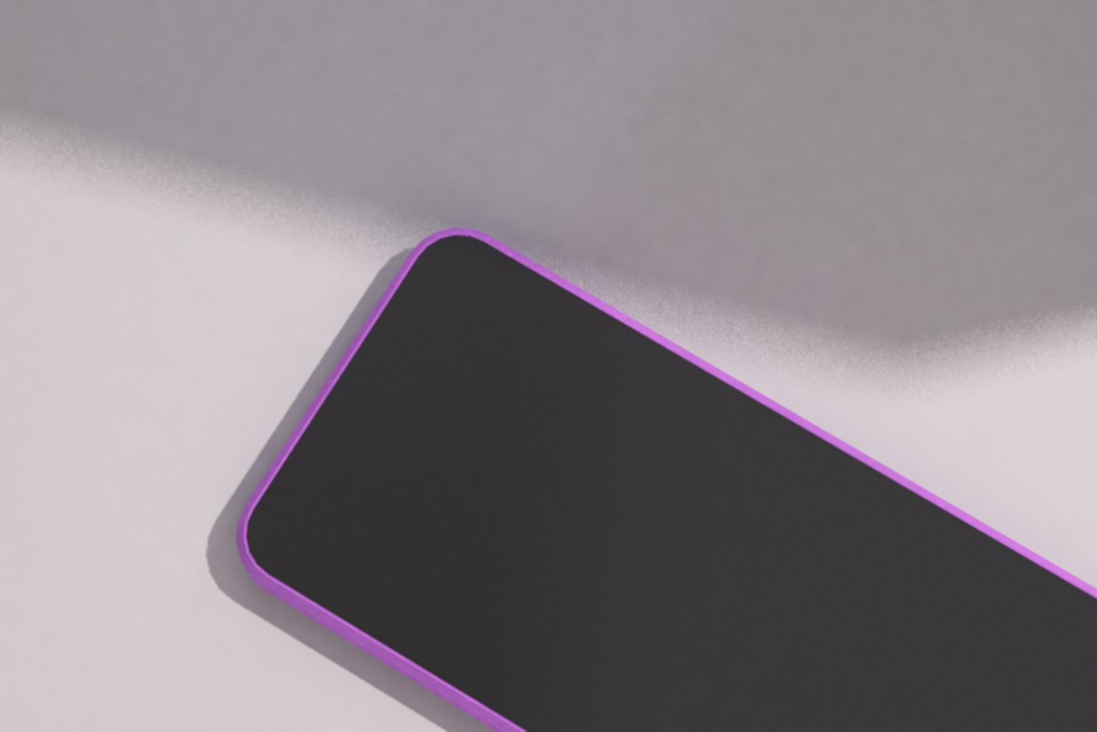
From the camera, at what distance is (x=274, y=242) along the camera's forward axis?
0.498m

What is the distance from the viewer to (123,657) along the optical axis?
0.476 metres

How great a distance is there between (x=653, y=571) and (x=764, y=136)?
8.8cm

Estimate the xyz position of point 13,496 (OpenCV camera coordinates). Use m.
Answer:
(-0.097, 0.024, 0.484)

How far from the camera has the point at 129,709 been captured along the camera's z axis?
474mm

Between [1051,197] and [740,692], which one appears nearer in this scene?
[740,692]

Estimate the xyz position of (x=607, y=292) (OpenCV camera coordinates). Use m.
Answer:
(0.011, -0.014, 0.496)

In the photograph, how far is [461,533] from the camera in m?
0.475

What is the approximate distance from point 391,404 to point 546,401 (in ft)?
0.091

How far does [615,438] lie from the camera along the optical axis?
1.576ft

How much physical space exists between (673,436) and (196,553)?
0.289ft

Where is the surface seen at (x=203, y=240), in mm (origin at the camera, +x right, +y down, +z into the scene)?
(-64, -23, 498)

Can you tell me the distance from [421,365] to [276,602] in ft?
0.163

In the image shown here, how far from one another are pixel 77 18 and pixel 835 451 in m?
0.165

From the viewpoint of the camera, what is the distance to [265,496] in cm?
47.6

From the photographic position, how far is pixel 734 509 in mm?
477

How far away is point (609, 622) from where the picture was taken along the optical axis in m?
0.471

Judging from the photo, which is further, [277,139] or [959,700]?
[277,139]

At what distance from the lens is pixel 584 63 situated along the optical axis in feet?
1.668

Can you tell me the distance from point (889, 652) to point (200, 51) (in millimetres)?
171
